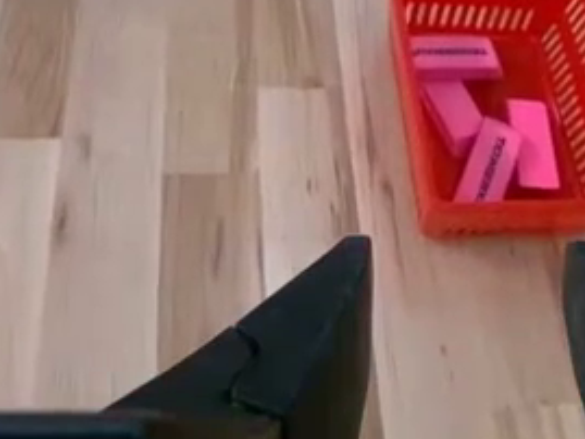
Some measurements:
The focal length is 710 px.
the point at column 88, row 403 depth estimate (cm)	29
the point at column 544, row 172 to the point at column 127, row 129 straight line (cm)	20
the point at column 127, row 129 z distance from camera (cm)	34
